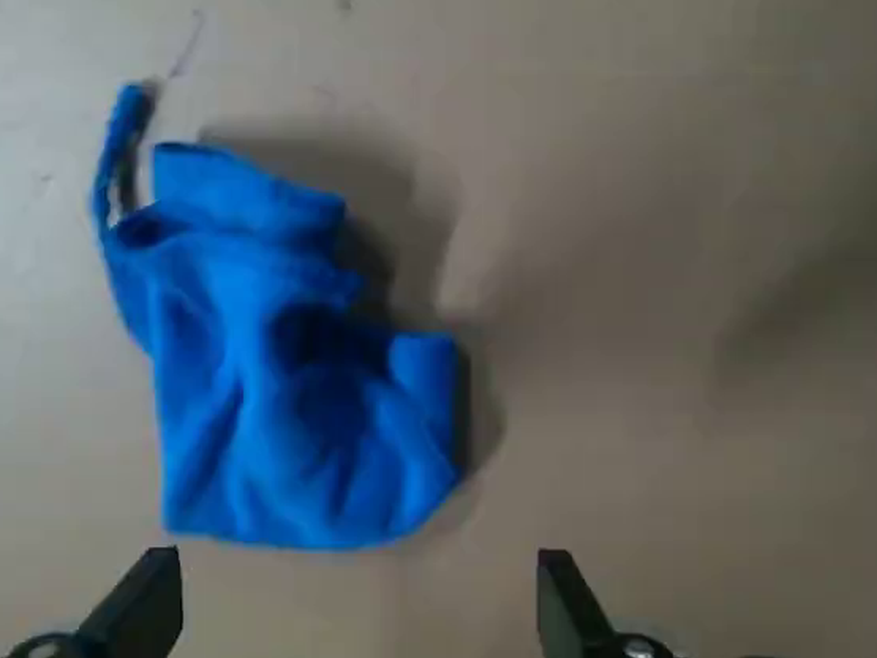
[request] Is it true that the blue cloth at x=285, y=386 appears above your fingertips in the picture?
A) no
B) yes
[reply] B)
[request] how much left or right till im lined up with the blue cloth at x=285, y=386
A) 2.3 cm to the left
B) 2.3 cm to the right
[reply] A)
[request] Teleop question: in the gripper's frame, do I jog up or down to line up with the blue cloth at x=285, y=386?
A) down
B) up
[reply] B)
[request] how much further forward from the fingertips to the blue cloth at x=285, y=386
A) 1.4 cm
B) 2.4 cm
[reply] B)
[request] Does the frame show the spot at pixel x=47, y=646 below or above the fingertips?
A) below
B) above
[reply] A)
